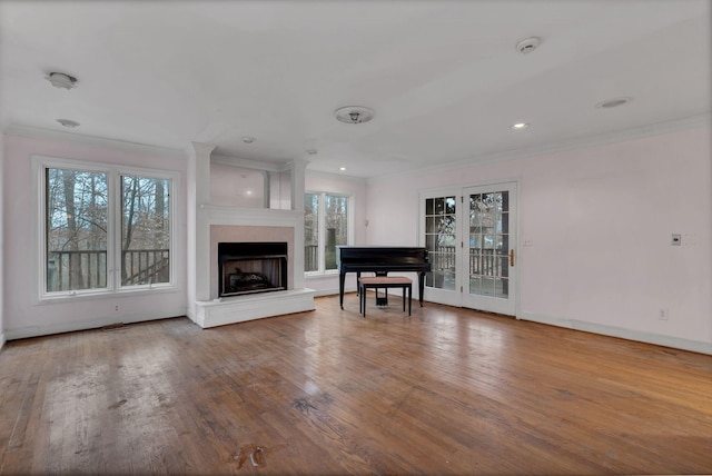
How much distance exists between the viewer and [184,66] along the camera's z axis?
241 cm

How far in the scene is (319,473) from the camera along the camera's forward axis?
175 centimetres

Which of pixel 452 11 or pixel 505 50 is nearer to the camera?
pixel 452 11

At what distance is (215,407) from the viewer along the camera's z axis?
2408mm

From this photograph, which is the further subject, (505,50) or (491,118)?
(491,118)

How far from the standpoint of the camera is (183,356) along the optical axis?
341 centimetres

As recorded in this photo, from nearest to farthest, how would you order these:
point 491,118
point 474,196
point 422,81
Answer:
point 422,81 < point 491,118 < point 474,196

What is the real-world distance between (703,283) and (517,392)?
2.64 m

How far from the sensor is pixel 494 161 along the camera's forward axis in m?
5.19

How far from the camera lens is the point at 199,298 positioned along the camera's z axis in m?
4.64

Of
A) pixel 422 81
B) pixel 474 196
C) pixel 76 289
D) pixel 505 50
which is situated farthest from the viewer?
pixel 474 196

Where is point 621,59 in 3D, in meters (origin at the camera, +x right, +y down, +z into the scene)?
(1.88, -1.26, 2.33)

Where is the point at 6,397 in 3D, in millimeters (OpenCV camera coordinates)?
(-2687, 1226, 2533)

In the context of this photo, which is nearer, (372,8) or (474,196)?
(372,8)

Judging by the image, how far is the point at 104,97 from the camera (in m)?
2.97

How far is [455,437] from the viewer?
205 cm

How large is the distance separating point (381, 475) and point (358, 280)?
3872 millimetres

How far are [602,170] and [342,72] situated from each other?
11.8ft

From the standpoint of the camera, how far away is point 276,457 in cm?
187

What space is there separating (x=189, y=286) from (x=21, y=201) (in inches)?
84.0

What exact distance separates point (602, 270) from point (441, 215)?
2574 mm

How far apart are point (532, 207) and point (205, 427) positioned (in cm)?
474

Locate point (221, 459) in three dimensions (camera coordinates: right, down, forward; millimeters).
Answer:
(-753, 1247, 1854)
